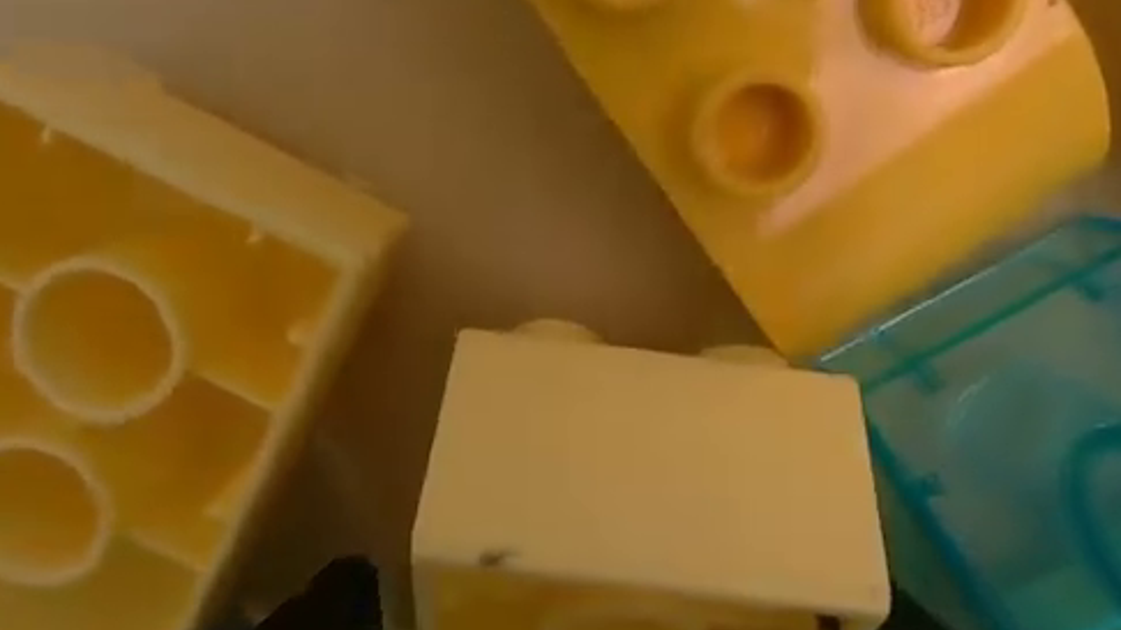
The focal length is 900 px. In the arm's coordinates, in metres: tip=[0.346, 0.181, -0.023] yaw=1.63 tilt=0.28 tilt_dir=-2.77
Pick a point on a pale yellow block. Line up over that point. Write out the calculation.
Pale yellow block: at (649, 483)
Going straight down, the gripper lands at: (591, 598)
Offset right in the image ≈ 0.006 m
Offset up in the image ≈ 0.024 m
Image right, in the arm's axes = (cos(yaw), sin(yaw)) = (cos(1.63), sin(1.63)) = (-0.059, 0.998)
Image up, in the arm's axes = (-sin(yaw), cos(yaw)) = (-0.998, -0.059)
Move = offset right * image right + offset up * image up = 0.006 * (-0.059, 0.998) + 0.024 * (-0.998, -0.059) = (-0.024, 0.005) m
Target = tip + move = (0.346, 0.181) + (-0.024, 0.005) = (0.322, 0.186) m
Distance to move = sqrt((-0.024)^2 + 0.005^2) = 0.025 m
Lined up already (within 0.02 m)? 0.025 >= 0.02, so no
